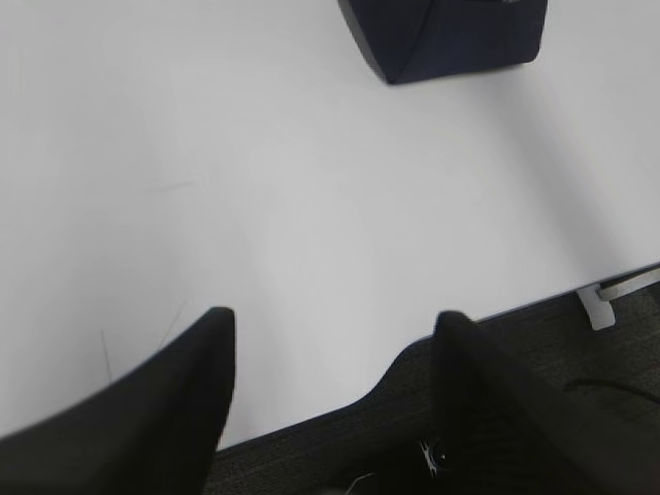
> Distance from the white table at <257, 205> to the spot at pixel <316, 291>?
79 mm
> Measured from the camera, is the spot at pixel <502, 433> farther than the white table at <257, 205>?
no
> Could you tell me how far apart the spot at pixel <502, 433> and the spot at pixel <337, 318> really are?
271 mm
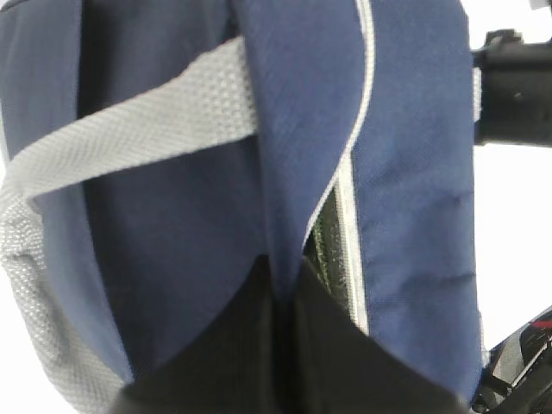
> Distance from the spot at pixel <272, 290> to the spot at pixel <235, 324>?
19 mm
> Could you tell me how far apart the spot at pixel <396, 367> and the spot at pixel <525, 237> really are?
568 mm
